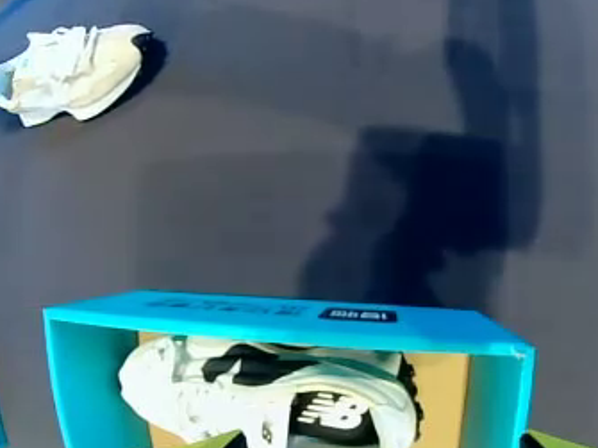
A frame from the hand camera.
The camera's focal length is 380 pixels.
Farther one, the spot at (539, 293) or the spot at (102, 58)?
spot at (102, 58)
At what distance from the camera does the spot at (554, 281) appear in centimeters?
30.0
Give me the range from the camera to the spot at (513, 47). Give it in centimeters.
33.2
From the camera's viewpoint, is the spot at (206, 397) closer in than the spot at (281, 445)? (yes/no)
no
